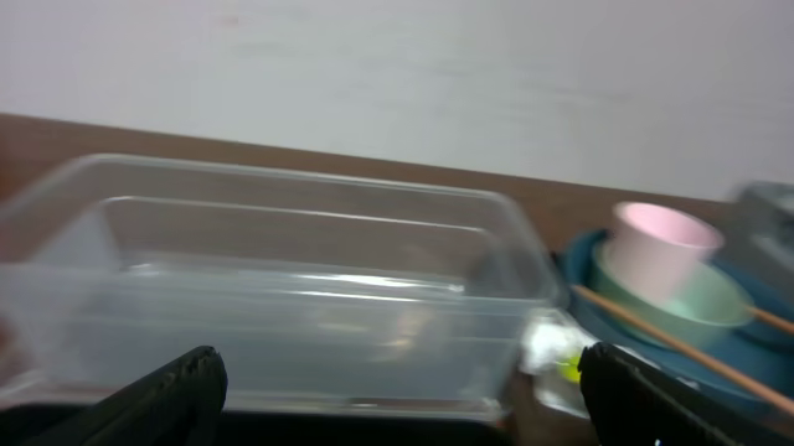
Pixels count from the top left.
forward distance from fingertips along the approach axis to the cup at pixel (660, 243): 214 mm
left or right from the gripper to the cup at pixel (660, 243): right
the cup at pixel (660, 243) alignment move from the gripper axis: right: 212 mm, then down: 84 mm
